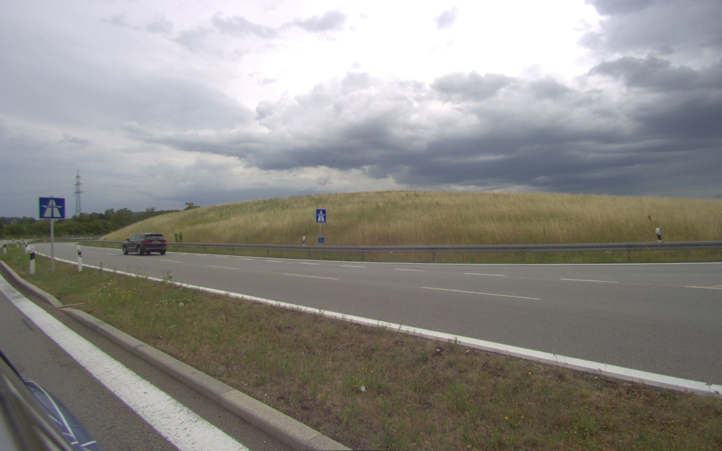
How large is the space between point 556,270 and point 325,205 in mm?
36667

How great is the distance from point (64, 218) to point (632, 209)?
33519mm

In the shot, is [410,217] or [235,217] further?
[235,217]

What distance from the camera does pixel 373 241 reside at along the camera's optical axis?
2608 centimetres

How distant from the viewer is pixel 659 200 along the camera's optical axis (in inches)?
1084

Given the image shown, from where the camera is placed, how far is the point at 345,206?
41.5 m

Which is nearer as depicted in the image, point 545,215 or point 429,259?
point 429,259

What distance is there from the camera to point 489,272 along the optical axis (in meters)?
13.1

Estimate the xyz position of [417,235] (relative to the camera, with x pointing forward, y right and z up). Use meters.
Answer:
(25.15, 4.16, -0.76)

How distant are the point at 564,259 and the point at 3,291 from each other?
1938cm

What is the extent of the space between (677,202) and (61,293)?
130ft

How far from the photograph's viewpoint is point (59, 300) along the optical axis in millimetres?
8268

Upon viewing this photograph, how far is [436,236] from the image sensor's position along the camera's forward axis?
80.4 ft

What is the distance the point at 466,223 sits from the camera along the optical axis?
24548 mm

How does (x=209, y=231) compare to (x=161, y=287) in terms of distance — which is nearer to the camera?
(x=161, y=287)

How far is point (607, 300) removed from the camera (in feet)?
23.9

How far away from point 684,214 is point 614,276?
58.3ft

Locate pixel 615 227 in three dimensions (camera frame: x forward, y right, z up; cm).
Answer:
(2133, 1478, -20)

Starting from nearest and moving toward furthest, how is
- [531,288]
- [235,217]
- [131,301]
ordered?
[131,301] < [531,288] < [235,217]

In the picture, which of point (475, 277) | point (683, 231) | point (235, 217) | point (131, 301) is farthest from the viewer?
point (235, 217)

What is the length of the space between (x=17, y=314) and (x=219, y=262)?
13.6m

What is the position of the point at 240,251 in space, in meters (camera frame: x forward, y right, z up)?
(30.27, -9.29, -2.18)

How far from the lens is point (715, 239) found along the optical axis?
18031 millimetres
